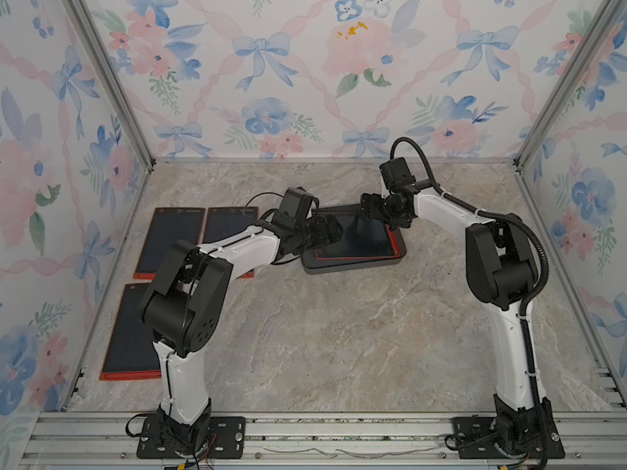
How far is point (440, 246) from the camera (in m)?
1.04
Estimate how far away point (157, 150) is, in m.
1.24
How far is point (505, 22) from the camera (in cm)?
93.1
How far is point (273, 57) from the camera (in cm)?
100.5
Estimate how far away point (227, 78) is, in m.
1.04
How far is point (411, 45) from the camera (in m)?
0.98
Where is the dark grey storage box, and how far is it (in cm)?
(308, 260), 99.0 cm
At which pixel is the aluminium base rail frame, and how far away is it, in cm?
(274, 440), 76.7 cm
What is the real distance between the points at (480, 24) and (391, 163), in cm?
41.0
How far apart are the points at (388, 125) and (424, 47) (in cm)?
25.2
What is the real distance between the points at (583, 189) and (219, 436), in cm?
102.2
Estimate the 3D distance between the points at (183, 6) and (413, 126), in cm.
69.5
